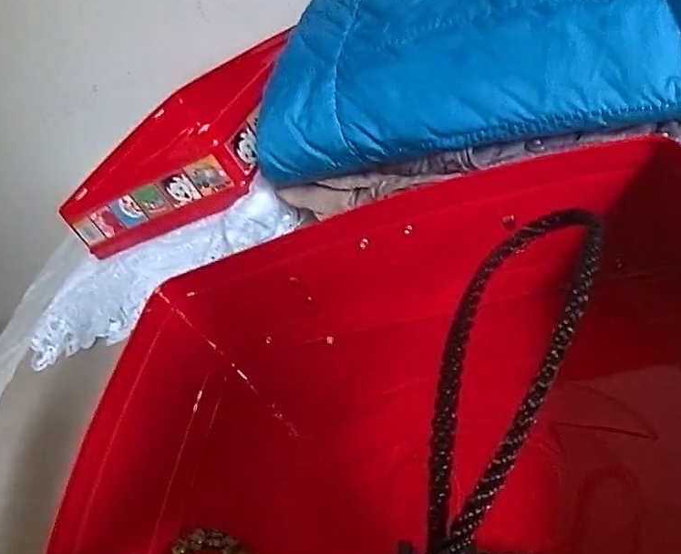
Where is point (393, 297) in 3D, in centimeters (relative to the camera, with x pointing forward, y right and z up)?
(25.8, 2.4, -0.9)

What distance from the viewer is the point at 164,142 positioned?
0.636 metres

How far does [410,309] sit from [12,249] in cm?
109.6

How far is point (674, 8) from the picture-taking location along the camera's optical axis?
0.656 ft

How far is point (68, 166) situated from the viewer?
83.2 cm

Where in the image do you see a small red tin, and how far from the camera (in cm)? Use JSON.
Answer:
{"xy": [159, 175], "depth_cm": 42.9}

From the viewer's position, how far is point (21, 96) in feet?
2.452

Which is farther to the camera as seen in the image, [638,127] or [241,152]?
[241,152]

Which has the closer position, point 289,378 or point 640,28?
point 640,28

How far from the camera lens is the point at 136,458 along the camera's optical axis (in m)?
0.238

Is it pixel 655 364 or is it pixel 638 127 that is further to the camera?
pixel 638 127

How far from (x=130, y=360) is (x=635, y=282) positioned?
228 mm

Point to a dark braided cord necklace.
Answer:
[525,358]

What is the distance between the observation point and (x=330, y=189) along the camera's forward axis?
35.8 centimetres

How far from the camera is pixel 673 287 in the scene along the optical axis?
0.196m

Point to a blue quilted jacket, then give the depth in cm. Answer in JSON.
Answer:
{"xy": [663, 19], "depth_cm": 20.3}

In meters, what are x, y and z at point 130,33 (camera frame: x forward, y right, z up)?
(0.626, -0.267, 0.316)

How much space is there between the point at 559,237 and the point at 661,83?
3.38 inches

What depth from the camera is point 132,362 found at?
0.830 feet

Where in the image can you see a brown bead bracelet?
(220, 541)

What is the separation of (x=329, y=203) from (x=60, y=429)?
0.867ft
